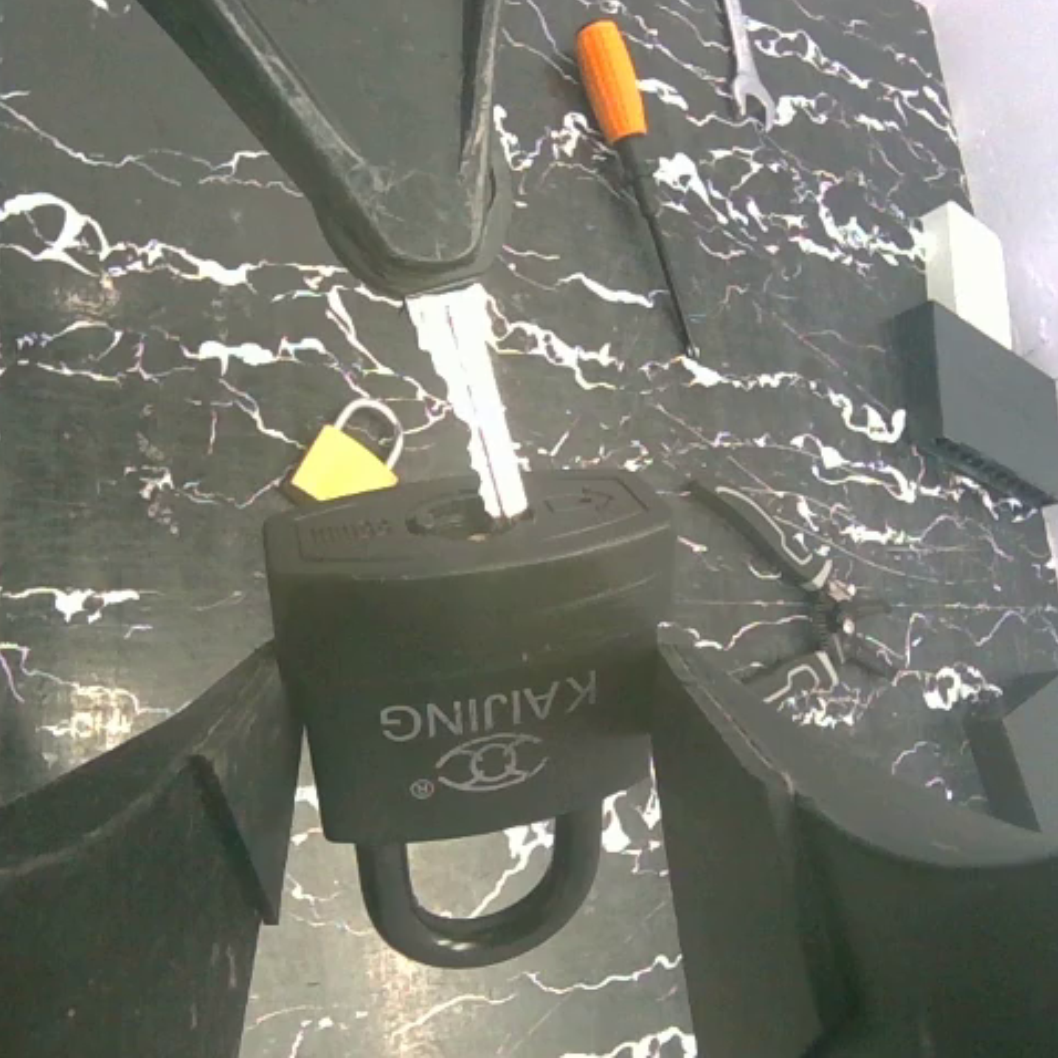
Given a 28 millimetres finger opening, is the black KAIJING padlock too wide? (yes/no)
Yes
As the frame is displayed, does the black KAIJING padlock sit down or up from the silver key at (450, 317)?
down
